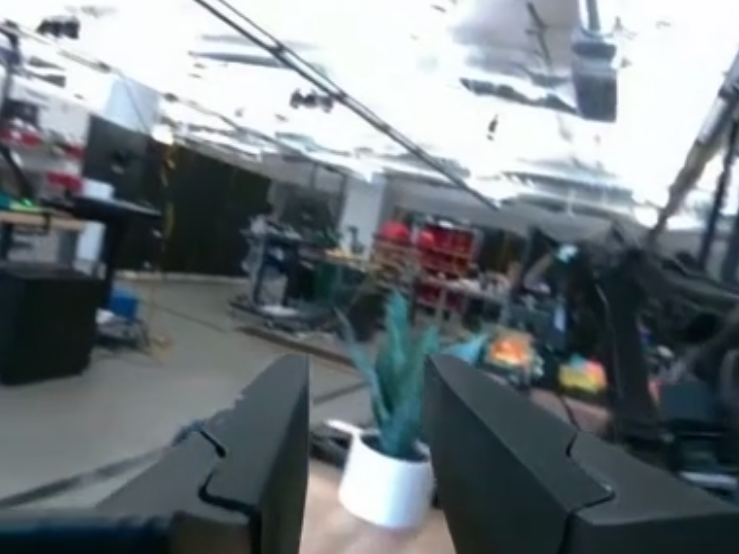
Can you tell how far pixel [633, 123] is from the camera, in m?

4.31 metres

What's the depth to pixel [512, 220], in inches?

187 inches

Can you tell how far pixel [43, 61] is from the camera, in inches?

170 inches

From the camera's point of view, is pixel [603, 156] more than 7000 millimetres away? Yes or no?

No

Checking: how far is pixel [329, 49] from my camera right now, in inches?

177 inches

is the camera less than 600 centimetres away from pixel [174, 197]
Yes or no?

Yes

